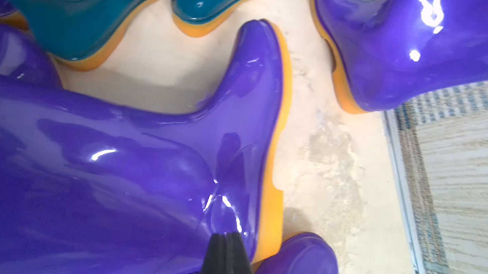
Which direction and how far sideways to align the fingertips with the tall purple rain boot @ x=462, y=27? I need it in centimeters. Right by 22 cm.
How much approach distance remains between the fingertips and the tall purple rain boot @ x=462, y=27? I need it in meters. 0.17 m.
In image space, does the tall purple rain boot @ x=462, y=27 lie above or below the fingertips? Above.
